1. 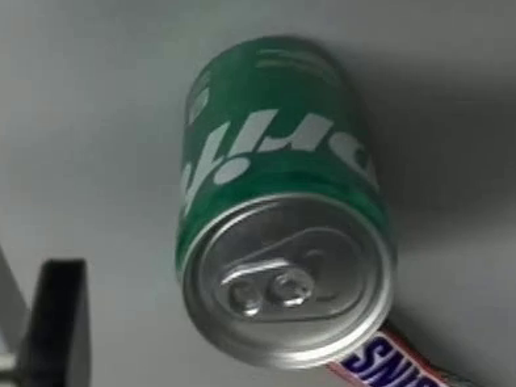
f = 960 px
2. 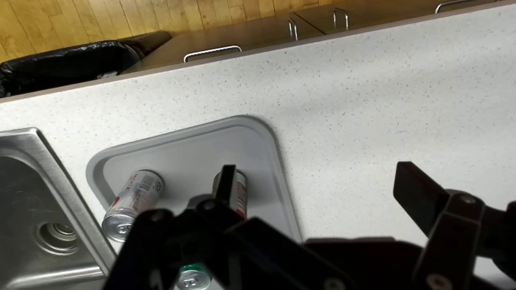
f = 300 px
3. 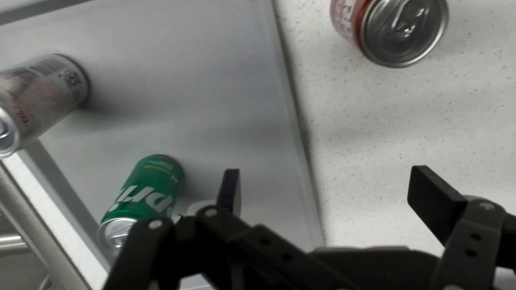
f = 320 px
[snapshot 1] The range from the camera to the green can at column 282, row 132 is 0.252 m.
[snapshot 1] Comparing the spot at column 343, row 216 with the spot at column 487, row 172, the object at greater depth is the spot at column 487, row 172.
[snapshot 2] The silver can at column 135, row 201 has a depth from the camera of 0.413 m.
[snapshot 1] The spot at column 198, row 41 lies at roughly 0.316 m from the camera.
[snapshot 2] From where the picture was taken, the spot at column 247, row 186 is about 0.498 m away.
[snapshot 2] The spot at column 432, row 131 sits 0.463 m from the camera.
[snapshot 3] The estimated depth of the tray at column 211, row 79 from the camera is 0.318 m.
